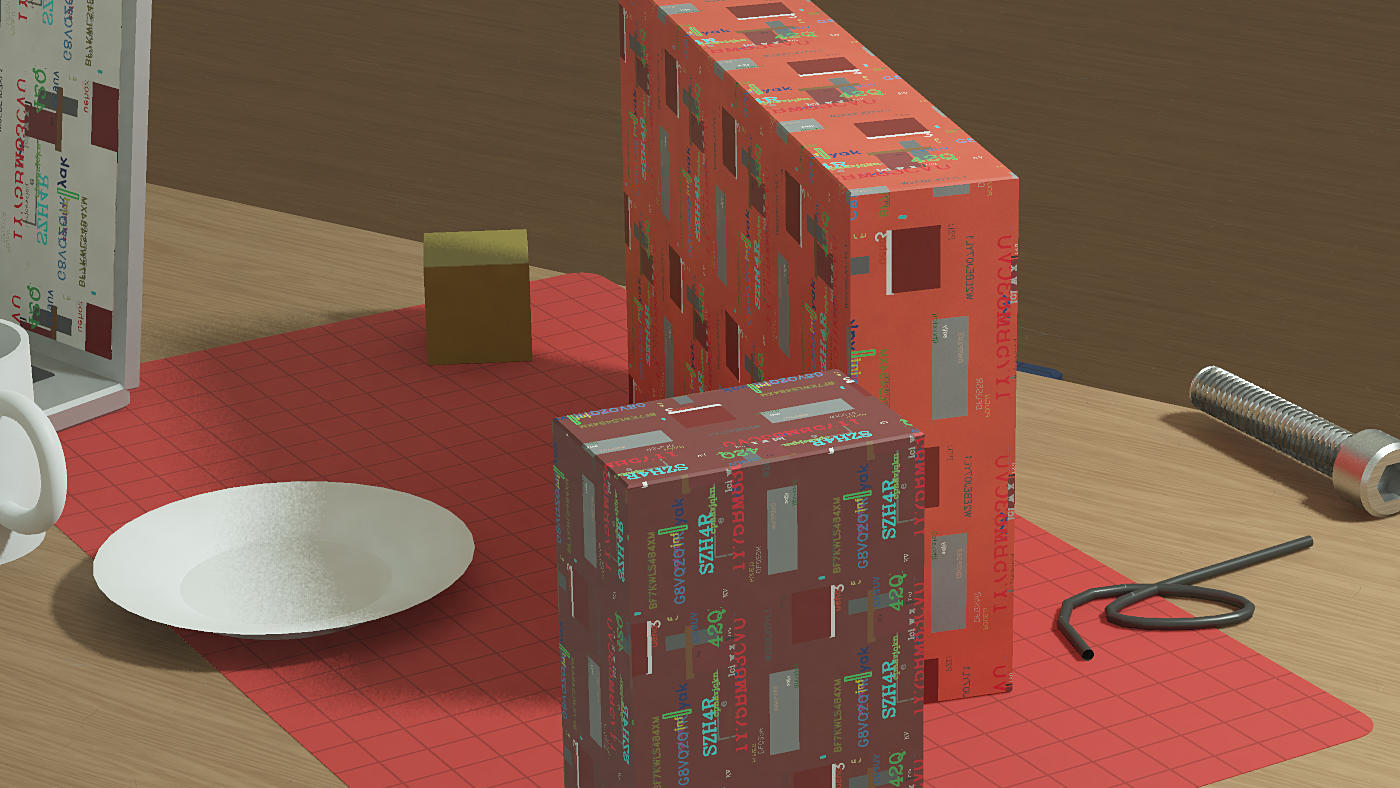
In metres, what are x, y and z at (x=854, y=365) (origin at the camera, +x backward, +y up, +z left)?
(-1.302, 0.010, -0.052)

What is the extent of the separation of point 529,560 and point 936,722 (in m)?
0.208

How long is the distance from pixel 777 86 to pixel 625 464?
32.1 cm

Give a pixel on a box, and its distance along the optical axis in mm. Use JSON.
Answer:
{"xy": [831, 267], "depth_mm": 1310}

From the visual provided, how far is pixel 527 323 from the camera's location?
1675 mm

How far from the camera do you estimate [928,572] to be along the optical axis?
1338 millimetres

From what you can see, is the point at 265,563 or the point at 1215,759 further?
the point at 265,563

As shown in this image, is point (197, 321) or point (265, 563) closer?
point (265, 563)

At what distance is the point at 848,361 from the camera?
1.304m

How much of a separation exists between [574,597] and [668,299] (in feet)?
1.309

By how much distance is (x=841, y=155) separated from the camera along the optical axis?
1.318m

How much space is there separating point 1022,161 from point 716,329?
2.734 m

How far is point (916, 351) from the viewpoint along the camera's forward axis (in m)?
1.307

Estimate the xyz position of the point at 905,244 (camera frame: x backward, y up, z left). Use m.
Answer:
(-1.291, 0.050, -0.069)

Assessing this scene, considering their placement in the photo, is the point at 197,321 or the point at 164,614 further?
the point at 197,321

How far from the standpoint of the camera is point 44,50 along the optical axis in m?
1.632

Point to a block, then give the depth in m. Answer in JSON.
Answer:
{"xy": [477, 297], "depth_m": 1.669}

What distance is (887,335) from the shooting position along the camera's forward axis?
130.1 centimetres

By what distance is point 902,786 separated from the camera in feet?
3.825
